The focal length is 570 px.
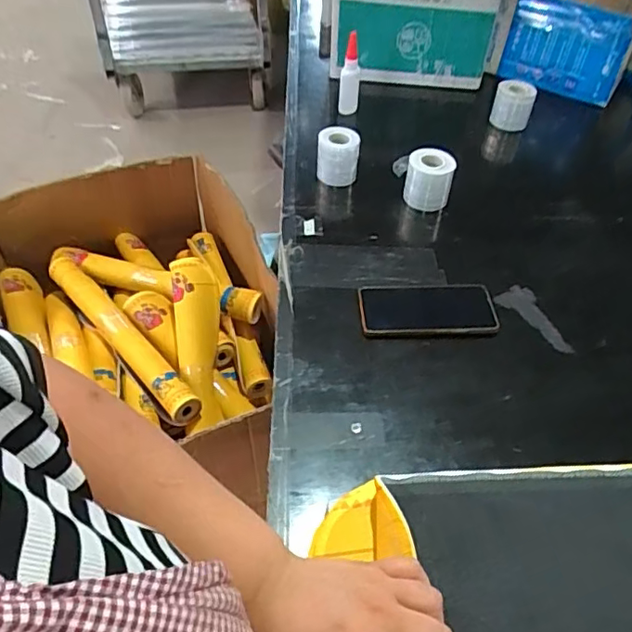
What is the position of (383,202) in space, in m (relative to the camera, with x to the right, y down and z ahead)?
(0.102, -0.168, 0.861)

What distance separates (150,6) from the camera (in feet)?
8.503

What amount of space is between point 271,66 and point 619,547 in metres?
2.311

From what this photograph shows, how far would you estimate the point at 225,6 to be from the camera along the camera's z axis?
8.155 ft

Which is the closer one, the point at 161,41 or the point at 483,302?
the point at 483,302

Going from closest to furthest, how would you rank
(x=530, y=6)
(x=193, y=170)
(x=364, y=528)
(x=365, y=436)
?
(x=364, y=528), (x=365, y=436), (x=530, y=6), (x=193, y=170)

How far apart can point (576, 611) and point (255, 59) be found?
7.782 feet

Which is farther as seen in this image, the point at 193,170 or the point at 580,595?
the point at 193,170

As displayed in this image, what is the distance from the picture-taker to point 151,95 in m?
2.493

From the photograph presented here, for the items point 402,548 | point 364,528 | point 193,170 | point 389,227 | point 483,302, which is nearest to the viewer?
point 402,548

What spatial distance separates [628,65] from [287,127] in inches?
27.88

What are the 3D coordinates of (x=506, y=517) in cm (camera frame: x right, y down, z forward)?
(15.2, 16.1, 44.2)

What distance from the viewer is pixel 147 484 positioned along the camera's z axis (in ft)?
1.158

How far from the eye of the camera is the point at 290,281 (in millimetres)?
733

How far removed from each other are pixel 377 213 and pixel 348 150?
0.328 ft

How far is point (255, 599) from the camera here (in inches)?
13.73

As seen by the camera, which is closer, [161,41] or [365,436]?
[365,436]

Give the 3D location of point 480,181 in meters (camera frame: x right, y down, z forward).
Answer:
(0.269, -0.219, 0.936)

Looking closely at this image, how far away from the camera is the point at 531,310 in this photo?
0.713 m

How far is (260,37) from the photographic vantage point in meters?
2.341

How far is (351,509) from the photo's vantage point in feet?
1.498

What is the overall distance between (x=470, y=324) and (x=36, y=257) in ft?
3.526

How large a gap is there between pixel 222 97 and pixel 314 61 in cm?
155.3
